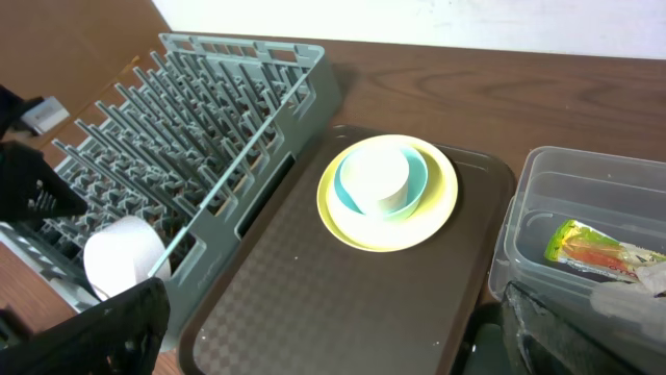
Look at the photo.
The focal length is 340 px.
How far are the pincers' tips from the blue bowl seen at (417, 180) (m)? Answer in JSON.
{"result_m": 0.33}
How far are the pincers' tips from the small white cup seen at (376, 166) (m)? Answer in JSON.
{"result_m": 0.30}
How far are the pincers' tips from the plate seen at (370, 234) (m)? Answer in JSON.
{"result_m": 0.34}
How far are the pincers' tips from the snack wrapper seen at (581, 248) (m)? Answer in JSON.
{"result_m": 0.35}
